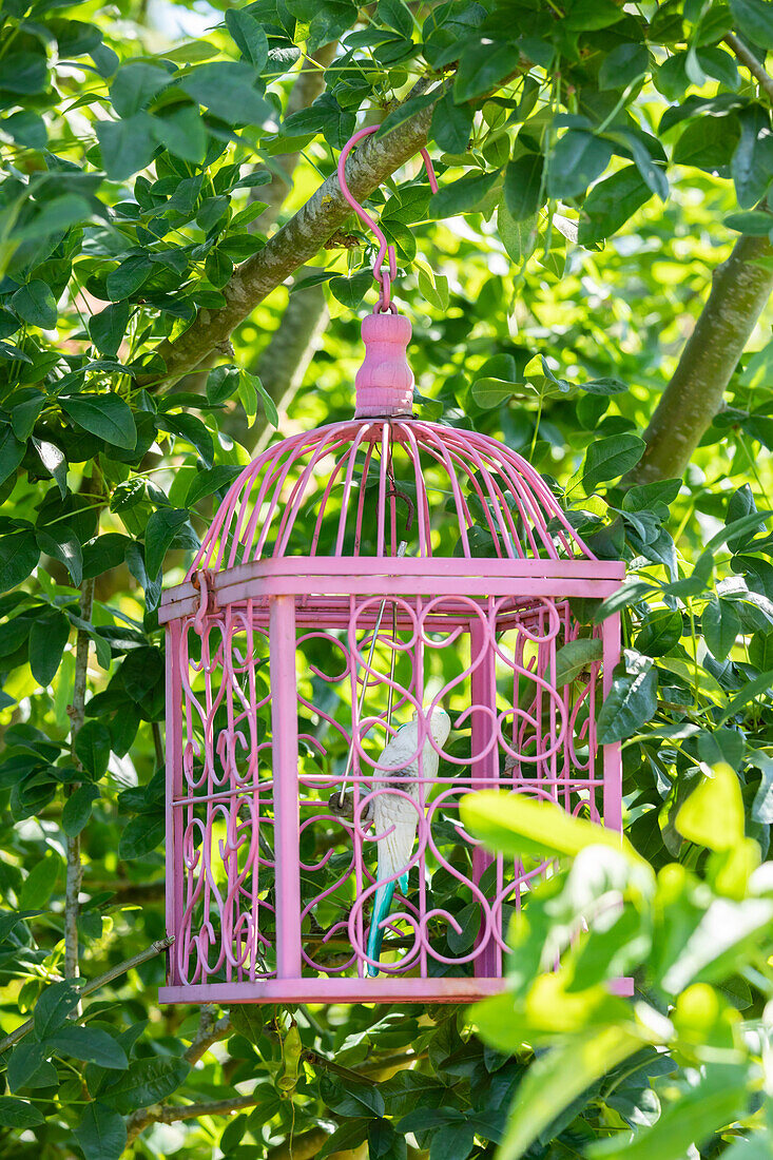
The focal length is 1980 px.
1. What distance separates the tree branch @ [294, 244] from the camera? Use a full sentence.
The z-distance from the camera to the tree branch @ [294, 244] is 148.6 centimeters.
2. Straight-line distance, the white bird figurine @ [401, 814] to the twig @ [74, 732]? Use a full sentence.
From the white bird figurine @ [401, 814] to the twig @ [74, 732] it is 37.6 centimeters.
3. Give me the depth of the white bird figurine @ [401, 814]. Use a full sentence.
The distance between the lens and the white bird figurine @ [401, 814] is 124.5 centimeters.
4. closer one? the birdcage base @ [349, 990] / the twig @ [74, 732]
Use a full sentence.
Between the birdcage base @ [349, 990] and the twig @ [74, 732], the one that comes first in depth is the birdcage base.
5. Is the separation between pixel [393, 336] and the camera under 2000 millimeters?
yep
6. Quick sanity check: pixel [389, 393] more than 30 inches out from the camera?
yep
